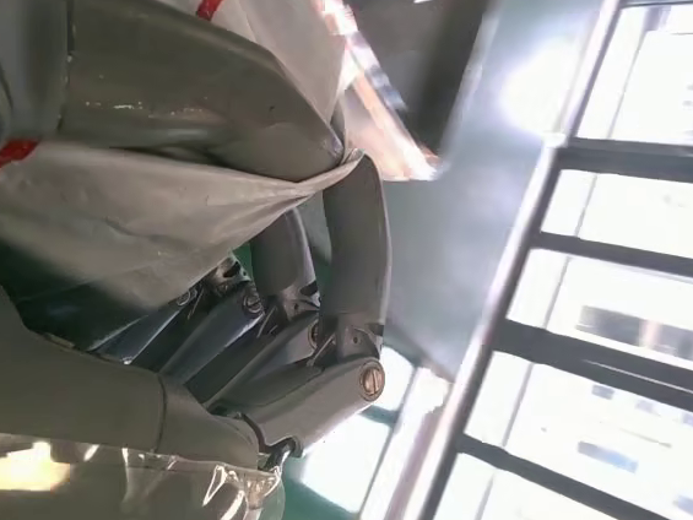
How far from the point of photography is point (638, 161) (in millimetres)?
2982

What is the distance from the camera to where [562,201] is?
119.95 inches

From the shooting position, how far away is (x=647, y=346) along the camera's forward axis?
2505 millimetres

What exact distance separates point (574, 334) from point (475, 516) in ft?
3.34

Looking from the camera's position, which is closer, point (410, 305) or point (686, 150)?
point (410, 305)

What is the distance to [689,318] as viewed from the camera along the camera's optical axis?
2.49m

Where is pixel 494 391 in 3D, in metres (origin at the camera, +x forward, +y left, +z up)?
(2.675, -0.750, -0.669)

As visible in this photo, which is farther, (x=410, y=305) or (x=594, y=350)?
(x=594, y=350)

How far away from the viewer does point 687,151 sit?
110.88 inches

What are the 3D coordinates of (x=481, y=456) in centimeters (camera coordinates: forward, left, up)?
(255.3, -65.4, -95.7)

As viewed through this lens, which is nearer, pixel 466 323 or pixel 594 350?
pixel 466 323

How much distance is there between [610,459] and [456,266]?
7.151 ft

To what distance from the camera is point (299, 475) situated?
1.821ft

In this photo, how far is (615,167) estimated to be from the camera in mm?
3054

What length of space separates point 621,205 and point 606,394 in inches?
42.13

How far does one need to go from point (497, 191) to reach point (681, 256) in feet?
8.10

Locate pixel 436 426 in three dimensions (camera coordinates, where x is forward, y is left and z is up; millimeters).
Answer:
(2477, -420, -783)

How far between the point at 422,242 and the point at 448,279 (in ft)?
0.30

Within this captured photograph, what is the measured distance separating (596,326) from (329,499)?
2.40m

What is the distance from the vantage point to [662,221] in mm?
2777

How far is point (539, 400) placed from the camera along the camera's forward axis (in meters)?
2.57
